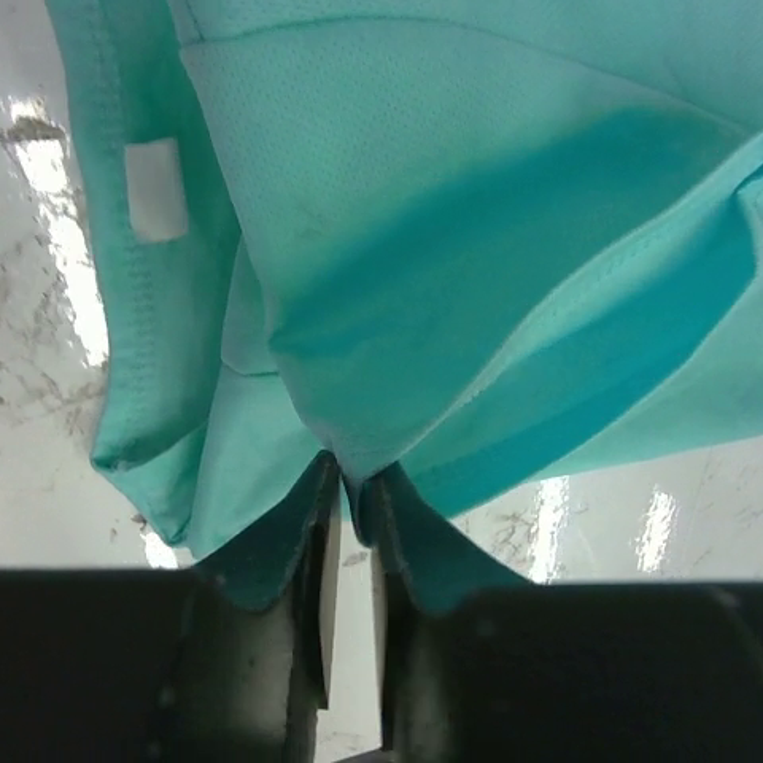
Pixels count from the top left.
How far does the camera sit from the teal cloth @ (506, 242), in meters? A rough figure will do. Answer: 0.17 meters
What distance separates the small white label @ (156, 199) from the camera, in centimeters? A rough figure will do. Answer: 16 centimeters
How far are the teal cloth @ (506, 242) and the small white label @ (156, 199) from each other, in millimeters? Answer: 94 millimeters
